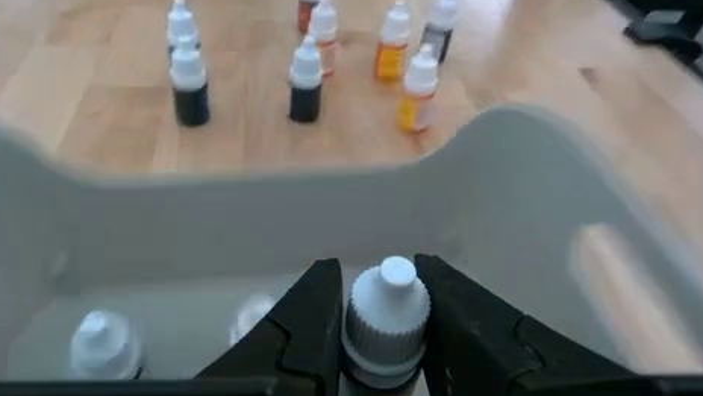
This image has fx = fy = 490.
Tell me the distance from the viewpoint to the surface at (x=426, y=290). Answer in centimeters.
8.9
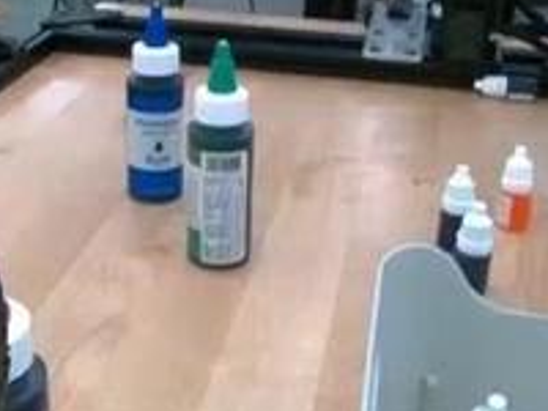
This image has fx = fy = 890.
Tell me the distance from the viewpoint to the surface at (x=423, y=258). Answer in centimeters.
31.9
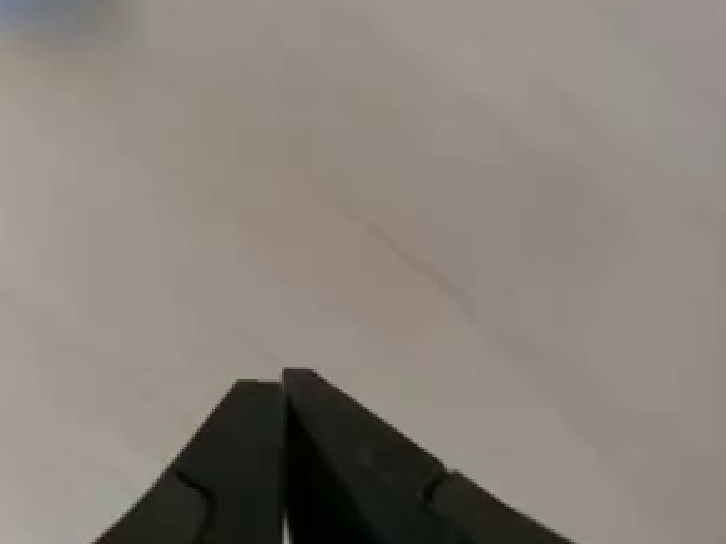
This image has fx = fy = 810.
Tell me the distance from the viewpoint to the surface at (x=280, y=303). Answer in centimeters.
14.2
